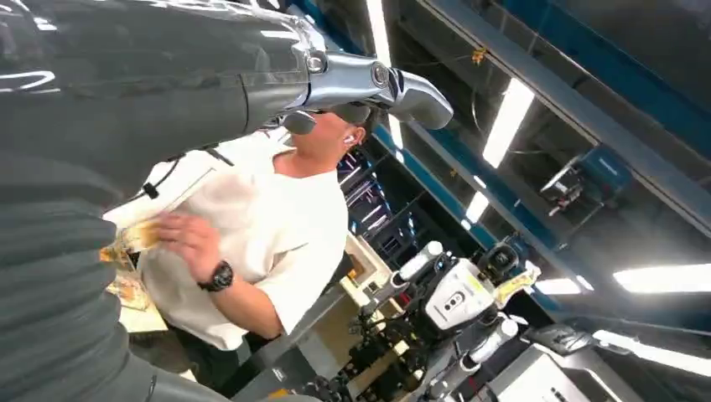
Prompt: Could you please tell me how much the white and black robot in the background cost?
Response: I'm sorry, but the robot's price can't be told from this photo.

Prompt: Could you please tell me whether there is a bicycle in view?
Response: No, there isn't.

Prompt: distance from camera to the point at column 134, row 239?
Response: 2.2ft.

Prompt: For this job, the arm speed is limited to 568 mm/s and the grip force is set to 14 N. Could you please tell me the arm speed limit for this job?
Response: The arm speed limit for this job is 568 mm/s.

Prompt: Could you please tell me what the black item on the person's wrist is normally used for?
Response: Telling the time.

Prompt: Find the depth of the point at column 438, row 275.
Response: 6.8ft.

